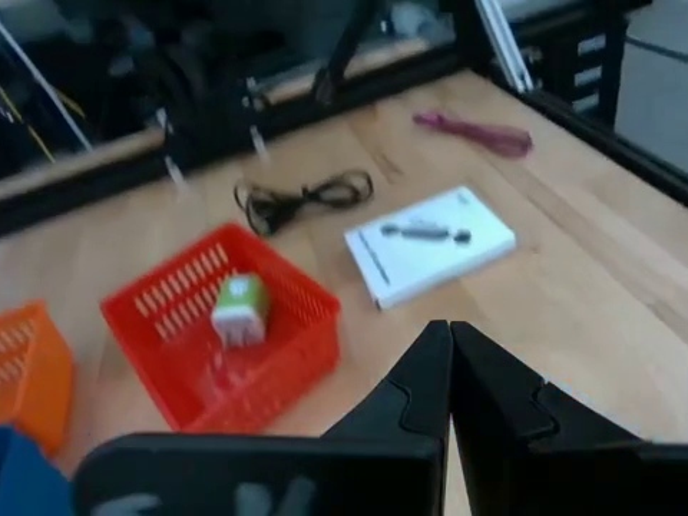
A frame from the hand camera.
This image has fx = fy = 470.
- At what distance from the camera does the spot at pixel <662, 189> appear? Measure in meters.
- 0.365 meters
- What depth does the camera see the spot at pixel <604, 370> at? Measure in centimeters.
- 26.0 centimeters
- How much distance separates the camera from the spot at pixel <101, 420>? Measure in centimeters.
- 34.2 centimeters
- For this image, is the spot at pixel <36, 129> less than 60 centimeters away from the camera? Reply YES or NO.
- NO
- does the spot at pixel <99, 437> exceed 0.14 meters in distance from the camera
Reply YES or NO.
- YES
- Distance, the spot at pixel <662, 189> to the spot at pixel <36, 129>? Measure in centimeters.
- 105.5 centimeters
